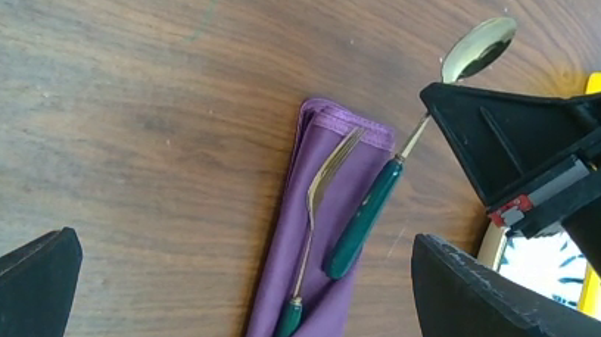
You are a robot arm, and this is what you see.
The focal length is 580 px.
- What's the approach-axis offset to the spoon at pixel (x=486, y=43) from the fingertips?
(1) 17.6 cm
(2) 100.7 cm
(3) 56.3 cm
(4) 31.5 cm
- (1)
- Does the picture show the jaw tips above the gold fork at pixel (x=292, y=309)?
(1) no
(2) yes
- (2)
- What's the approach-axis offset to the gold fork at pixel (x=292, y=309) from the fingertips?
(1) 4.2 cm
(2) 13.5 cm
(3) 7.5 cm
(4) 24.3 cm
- (3)
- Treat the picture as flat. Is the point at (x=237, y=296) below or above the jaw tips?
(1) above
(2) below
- (2)
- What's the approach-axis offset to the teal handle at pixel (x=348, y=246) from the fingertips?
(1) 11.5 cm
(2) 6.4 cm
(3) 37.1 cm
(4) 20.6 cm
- (1)
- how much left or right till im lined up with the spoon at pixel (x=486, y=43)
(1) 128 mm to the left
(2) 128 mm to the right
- (2)
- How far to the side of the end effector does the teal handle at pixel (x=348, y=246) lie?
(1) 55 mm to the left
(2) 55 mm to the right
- (2)
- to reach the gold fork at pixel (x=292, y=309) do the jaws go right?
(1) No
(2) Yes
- (2)
